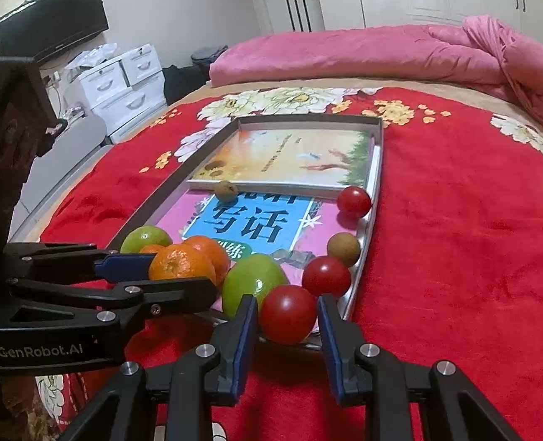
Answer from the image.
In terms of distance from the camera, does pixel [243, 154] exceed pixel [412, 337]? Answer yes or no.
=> yes
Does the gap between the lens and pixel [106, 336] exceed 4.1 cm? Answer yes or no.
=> yes
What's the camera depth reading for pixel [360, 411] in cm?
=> 10.6 cm
